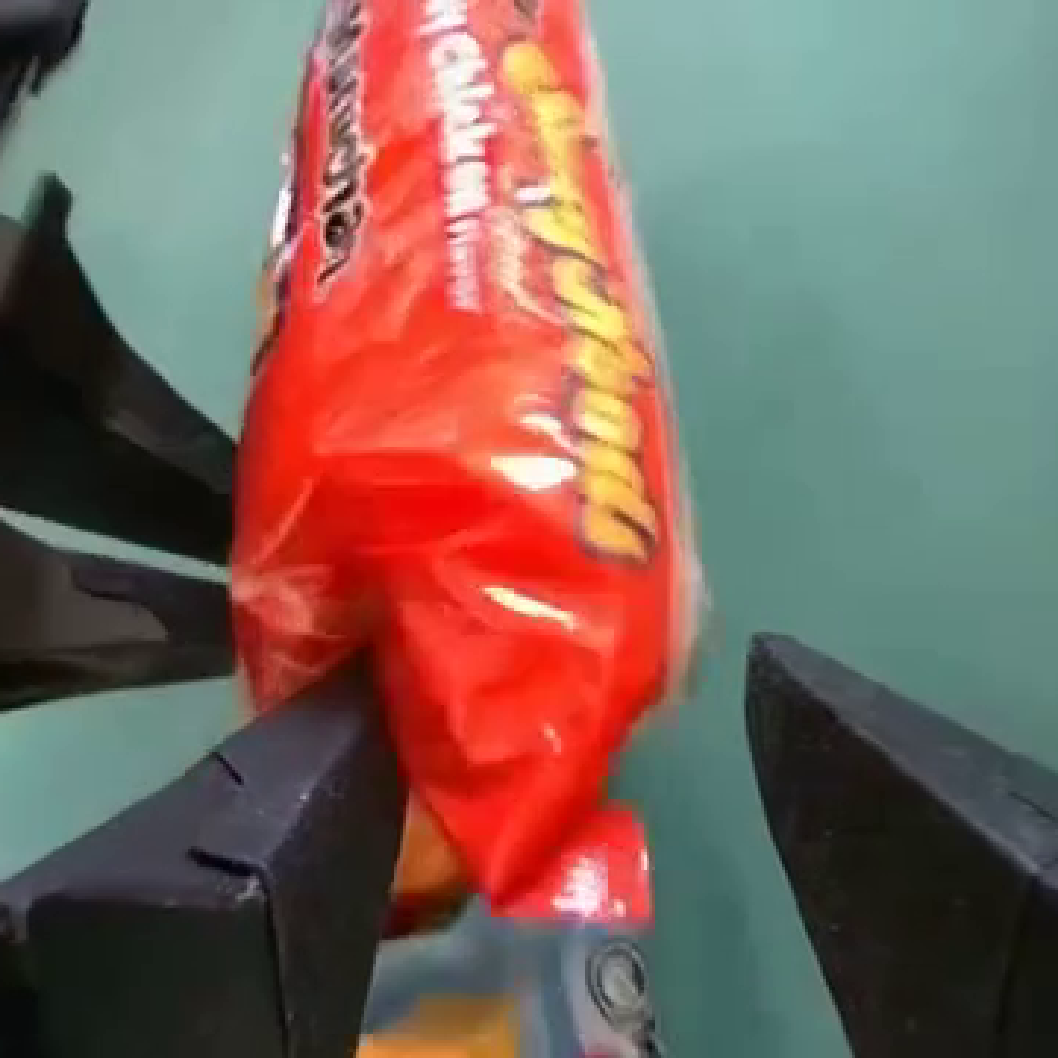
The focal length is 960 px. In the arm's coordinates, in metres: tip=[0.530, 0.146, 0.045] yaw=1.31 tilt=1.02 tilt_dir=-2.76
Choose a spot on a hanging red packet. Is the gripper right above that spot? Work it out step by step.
Hanging red packet: at (454, 468)
Where the gripper would land: (782, 739)
Offset right in the image ≈ 0.012 m, after correcting for the viewing angle (in raw pixels, the point is left of the landing spot)
Offset up in the image ≈ 0.012 m
Image right, in the arm's axes = (cos(yaw), sin(yaw)) = (cos(1.31), sin(1.31)) = (0.258, 0.966)
Image up, in the arm's axes = (-sin(yaw), cos(yaw)) = (-0.966, 0.258)
Move = offset right × image right + offset up × image up = 0.012 × (0.258, 0.966) + 0.012 × (-0.966, 0.258) = (-0.008, 0.015) m
Goal = tip + move = (0.530, 0.146) + (-0.008, 0.015) = (0.522, 0.161) m
Length of the move = √((-0.008)² + 0.015²) = 0.017 m
Lined up (within 0.02 m)? 0.017 < 0.02, so yes
